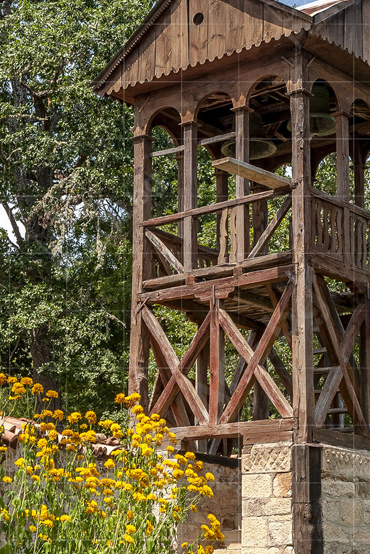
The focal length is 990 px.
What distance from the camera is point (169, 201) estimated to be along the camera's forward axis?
1709 cm

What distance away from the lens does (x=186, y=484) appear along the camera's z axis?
19.9 ft

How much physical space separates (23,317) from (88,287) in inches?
59.1

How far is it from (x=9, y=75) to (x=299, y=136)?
325 inches

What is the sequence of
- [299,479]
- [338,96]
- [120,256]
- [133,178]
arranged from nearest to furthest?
[299,479] < [338,96] < [133,178] < [120,256]

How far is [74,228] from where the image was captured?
662 inches

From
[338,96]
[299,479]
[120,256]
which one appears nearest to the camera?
[299,479]

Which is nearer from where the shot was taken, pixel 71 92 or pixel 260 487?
pixel 260 487

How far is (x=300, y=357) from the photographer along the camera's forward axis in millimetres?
9764

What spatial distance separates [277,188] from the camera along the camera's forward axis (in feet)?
34.7

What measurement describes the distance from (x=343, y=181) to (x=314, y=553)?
4.25m

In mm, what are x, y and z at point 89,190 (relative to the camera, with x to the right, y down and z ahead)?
(-1568, -1418, 16685)

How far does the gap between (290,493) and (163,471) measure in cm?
427

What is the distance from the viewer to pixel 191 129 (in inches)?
454

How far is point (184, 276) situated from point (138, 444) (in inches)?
230

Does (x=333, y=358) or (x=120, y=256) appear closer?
(x=333, y=358)

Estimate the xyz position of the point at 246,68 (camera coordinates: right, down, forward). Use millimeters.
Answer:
(676, -2246, 10943)

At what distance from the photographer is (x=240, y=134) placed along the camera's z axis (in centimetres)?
1086

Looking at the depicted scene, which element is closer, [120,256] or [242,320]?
[242,320]

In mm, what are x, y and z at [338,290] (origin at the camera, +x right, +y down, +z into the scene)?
(2439, 213, 15656)

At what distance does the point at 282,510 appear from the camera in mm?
9336

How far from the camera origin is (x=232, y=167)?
10013 millimetres

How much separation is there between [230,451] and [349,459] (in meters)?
3.74
